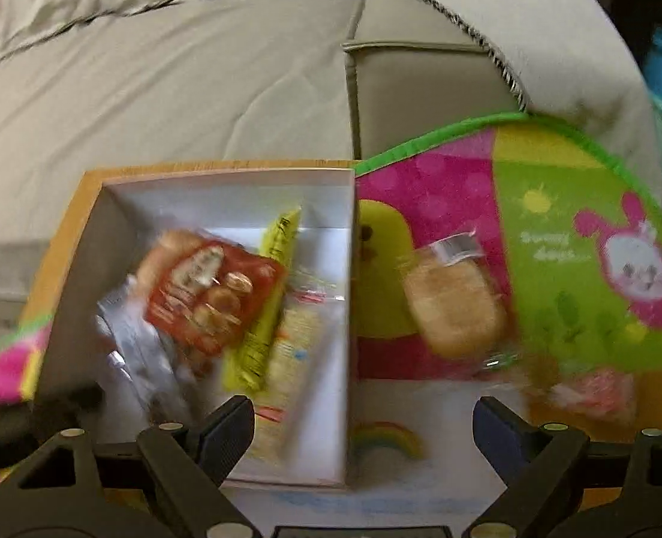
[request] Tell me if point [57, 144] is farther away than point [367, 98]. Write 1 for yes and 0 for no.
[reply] 1
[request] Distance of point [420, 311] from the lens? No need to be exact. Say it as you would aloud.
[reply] Twenty-seven centimetres.
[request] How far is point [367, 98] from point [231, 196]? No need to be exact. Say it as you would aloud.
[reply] Fourteen centimetres.
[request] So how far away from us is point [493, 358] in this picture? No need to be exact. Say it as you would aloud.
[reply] Twenty-eight centimetres.
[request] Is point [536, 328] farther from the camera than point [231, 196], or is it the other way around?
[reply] Point [231, 196].
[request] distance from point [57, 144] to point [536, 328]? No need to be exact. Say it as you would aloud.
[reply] Sixty-one centimetres.
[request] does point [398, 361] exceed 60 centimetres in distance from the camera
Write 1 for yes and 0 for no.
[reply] 0
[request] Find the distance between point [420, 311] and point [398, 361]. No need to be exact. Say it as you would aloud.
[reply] Four centimetres.
